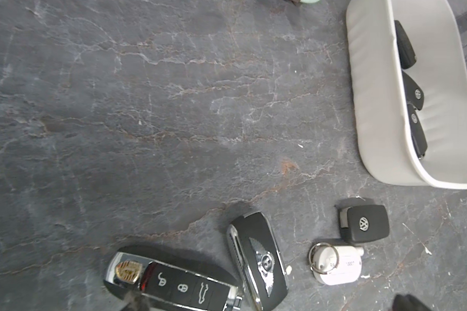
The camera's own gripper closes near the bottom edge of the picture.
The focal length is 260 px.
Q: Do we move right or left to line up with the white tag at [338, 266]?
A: Right
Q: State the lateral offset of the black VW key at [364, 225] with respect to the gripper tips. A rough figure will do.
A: 89 mm right
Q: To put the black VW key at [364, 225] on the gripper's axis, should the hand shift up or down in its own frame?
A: Down
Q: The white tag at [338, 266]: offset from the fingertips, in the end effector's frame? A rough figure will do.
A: 58 mm right / 91 mm down / 99 mm forward
